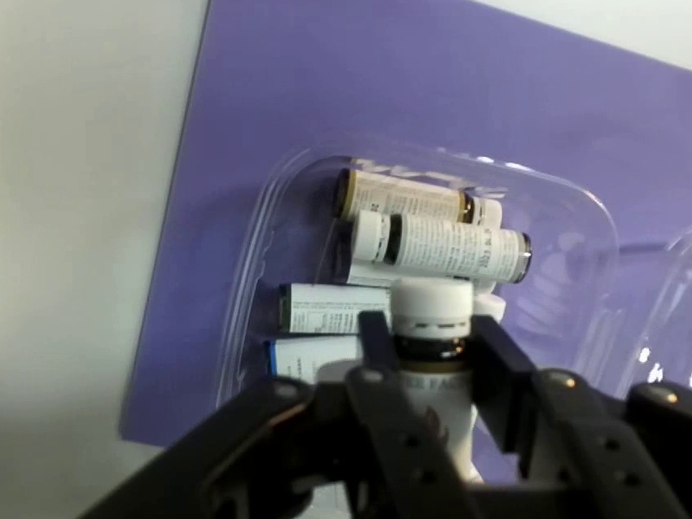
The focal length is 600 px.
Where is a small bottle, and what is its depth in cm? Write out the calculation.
Position in the image: (427, 245)
Edges: (353, 235), (530, 261)
Size in pixels = sqrt((530 - 353)^2 + (261 - 235)^2) = 179 px
Actual size ≈ 8.0 cm
Distance = focal length * actual size / size in pixels = 600 * 8.0 / 179 = 26.8 cm
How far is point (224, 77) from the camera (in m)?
0.279
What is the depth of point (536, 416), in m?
0.125
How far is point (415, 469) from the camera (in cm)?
9.0
